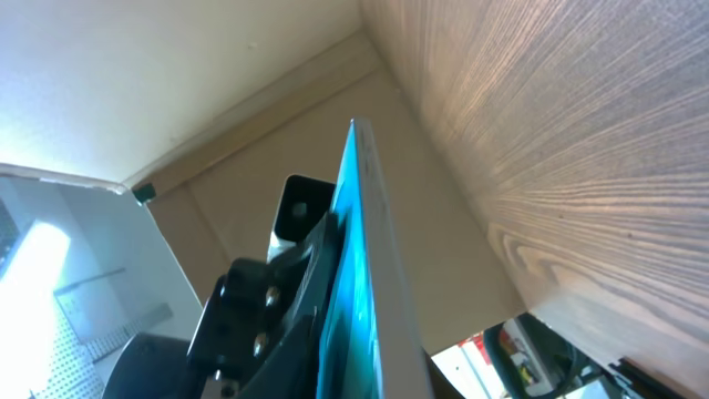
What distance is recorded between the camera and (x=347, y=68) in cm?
90.8

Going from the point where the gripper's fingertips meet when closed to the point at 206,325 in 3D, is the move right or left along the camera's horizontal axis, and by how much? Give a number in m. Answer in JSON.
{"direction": "left", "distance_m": 0.068}

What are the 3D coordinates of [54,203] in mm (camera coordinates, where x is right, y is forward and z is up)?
(-2014, 2418, -33)

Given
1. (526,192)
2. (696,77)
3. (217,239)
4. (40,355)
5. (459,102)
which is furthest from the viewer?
(40,355)

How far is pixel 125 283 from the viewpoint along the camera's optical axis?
246.2cm

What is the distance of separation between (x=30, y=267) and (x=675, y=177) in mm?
2771

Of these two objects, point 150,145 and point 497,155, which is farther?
point 150,145

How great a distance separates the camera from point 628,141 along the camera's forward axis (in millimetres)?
228

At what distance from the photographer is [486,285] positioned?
0.814 m

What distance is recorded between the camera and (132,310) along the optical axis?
8.033 ft

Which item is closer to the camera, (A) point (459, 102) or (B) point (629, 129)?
(B) point (629, 129)

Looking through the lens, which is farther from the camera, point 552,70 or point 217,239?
point 217,239

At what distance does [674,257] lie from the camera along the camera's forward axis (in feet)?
0.809

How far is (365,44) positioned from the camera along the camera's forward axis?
0.900 meters

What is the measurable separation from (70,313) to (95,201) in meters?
0.760

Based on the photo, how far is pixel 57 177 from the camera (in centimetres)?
78.1

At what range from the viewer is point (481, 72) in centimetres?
38.3

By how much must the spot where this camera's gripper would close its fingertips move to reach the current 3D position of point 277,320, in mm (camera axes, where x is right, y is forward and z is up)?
(-32, 64, -19)

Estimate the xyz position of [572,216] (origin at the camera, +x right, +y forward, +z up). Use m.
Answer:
(0.223, 0.360, -0.018)

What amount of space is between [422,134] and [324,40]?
329 millimetres

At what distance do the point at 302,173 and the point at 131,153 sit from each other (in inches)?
16.13

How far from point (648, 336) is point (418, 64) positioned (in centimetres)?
47.0

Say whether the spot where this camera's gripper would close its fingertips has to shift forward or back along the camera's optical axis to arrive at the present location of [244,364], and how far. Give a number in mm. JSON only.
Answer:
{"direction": "forward", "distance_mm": 67}

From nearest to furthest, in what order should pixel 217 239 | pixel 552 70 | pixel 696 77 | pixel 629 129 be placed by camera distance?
pixel 696 77
pixel 629 129
pixel 552 70
pixel 217 239

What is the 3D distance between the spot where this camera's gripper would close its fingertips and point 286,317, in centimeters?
6.5

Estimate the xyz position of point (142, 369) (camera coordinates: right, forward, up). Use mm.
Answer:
(-119, 203, -98)

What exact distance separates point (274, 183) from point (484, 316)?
592 mm
